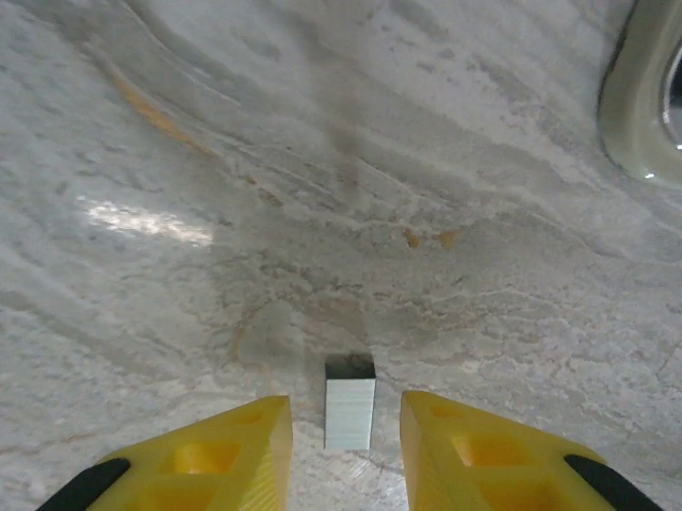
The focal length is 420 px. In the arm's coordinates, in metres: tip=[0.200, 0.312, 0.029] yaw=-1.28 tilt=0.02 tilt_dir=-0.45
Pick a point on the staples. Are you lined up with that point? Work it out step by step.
Staples: at (350, 415)
Going straight down, the gripper lands at: (345, 373)
Offset right in the picture ≈ 0.001 m
Offset up in the picture ≈ -0.015 m
Picture right, in the arm's axes = (cos(yaw), sin(yaw)) = (cos(-1.28), sin(-1.28)) = (0.287, -0.958)
Picture up, in the arm's axes = (-sin(yaw), cos(yaw)) = (0.958, 0.287)
Move = offset right × picture right + offset up × picture up = 0.001 × (0.287, -0.958) + (-0.015) × (0.958, 0.287) = (-0.014, -0.005) m
New position = tip + move = (0.200, 0.312) + (-0.014, -0.005) = (0.186, 0.307) m
Distance to move = √((-0.014)² + (-0.005)²) = 0.015 m
Lined up (within 0.02 m)? 0.015 < 0.02, so yes
